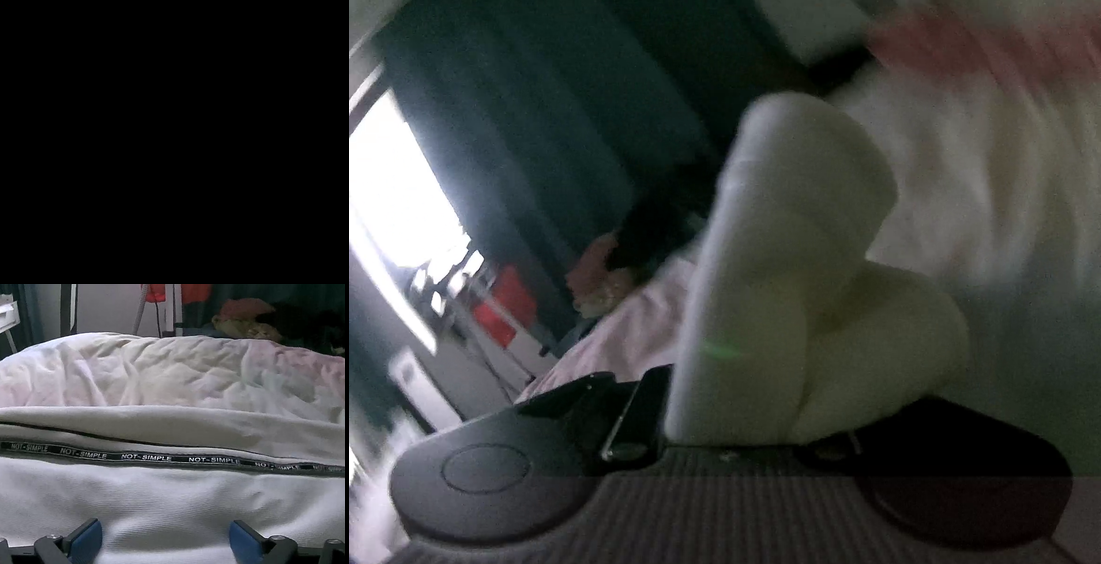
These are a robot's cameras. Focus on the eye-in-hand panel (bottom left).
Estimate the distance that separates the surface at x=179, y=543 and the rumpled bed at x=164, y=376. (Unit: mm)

Roughly 294 mm.

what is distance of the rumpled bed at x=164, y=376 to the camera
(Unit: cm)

Roughly 38.9 cm.

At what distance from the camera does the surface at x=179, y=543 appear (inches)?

Roughly 5.1 in.

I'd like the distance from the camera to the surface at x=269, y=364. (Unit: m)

Roughly 0.429 m.

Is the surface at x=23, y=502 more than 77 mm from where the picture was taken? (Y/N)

Y.

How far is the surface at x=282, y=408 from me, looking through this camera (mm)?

Roughly 343 mm.

